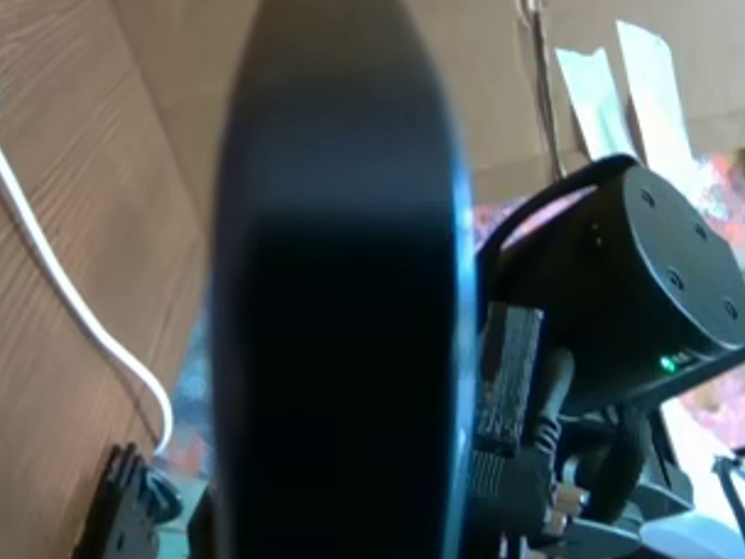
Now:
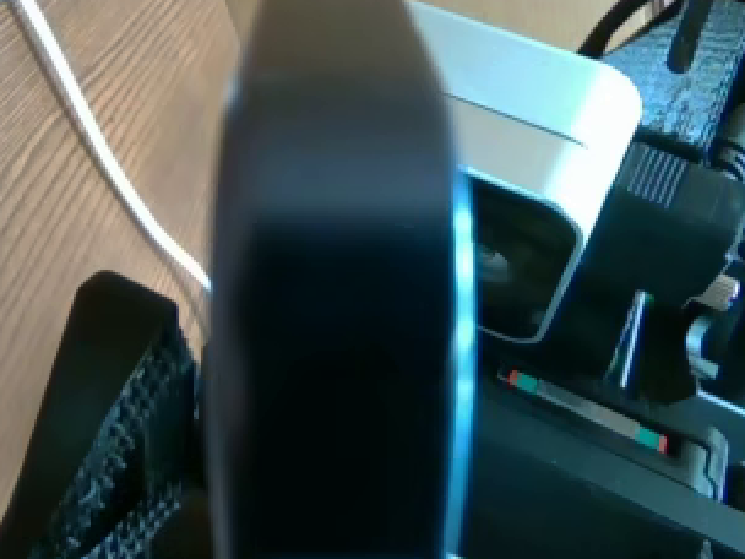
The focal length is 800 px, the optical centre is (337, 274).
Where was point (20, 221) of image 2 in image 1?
out of view
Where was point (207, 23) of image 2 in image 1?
[142, 139]
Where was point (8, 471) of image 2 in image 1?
out of view
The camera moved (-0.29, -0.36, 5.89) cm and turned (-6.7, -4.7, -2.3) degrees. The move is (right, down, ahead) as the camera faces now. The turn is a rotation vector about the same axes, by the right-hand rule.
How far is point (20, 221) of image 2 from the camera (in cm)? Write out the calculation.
Match in image 1: out of view, so can't triangulate
Estimated depth ~ 47.0 cm
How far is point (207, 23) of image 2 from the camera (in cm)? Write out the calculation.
Match in image 1: (142, 139)
Lens distortion: small
Without the rotation = (142, 139) rotated by (6.7, 4.7, 2.3) degrees = (213, 37)
Disparity in y = 37 - 23 = 14 px
Pixels from centre = 37 - 274 = -237 px
Depth = (focal length * move down - pixels from centre * move ahead) / disparity = (800 * (-0.36) - (-237) * 5.89) / 14 = (-288 - (-1395.93)) / 14 = 1107.93 / 14 = 79.1 cm
